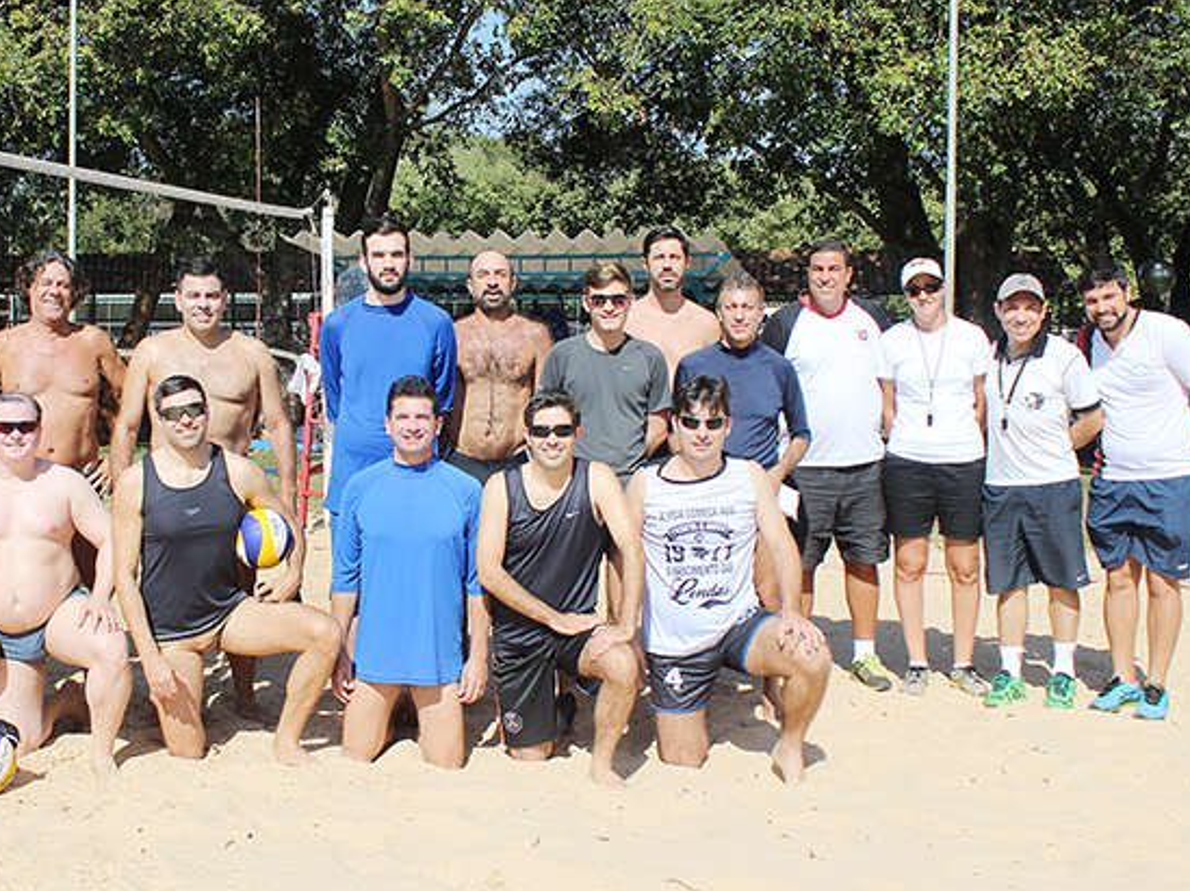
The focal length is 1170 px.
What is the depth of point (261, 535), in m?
4.01
